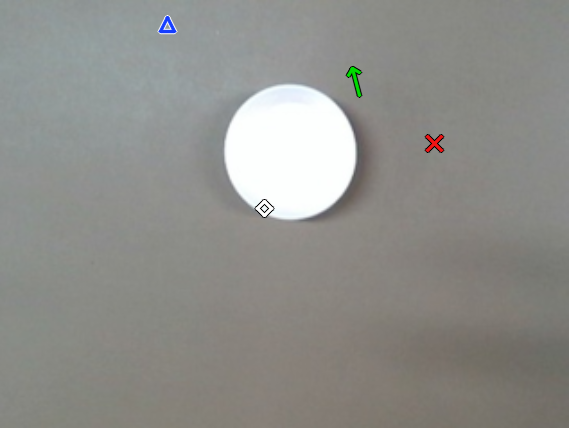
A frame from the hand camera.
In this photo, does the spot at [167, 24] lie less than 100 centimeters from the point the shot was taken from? yep
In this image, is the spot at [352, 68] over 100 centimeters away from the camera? nope
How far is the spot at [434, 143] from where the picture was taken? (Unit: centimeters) 58.3 centimeters
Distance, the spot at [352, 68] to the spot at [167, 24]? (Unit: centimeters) 18.0 centimeters
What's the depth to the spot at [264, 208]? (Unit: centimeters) 57.4 centimeters
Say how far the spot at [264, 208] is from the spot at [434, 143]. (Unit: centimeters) 17.4 centimeters
